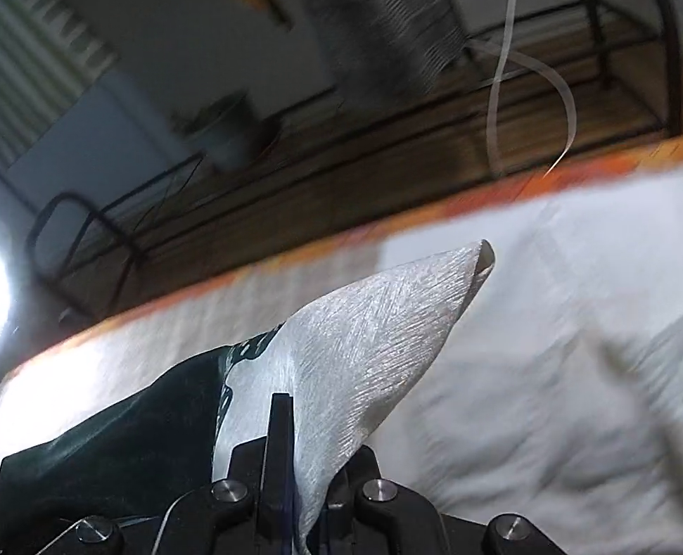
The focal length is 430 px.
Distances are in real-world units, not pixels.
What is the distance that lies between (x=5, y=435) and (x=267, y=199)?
852mm

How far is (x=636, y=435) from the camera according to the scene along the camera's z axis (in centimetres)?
16.5

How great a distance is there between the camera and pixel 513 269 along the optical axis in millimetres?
250

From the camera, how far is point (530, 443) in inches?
7.52

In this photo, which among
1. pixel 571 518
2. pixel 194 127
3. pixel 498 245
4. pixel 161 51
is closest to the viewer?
pixel 571 518

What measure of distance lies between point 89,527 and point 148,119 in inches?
59.17

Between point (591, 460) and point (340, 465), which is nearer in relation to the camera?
point (340, 465)

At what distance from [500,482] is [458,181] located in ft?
2.488

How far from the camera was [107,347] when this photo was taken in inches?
19.12

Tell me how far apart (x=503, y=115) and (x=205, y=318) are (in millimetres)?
858

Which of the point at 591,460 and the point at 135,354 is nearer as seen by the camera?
the point at 591,460

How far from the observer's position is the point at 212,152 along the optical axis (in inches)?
31.14

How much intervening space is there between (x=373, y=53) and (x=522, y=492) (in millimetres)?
467

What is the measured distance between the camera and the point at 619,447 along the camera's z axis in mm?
168

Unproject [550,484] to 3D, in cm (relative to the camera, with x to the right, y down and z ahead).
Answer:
(10.4, 9.9, 17.7)

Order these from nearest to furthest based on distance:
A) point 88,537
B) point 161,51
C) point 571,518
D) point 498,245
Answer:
point 88,537 → point 571,518 → point 498,245 → point 161,51

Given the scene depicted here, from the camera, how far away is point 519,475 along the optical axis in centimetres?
18.6

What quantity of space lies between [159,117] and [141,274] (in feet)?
1.797

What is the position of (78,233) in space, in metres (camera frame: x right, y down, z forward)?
(-0.780, -0.137, 1.122)

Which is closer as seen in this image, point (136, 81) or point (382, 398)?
point (382, 398)

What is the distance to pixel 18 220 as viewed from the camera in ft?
3.094

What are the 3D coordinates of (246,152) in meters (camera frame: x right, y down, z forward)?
(-0.178, -0.239, 0.794)

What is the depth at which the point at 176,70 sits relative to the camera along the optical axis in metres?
1.177
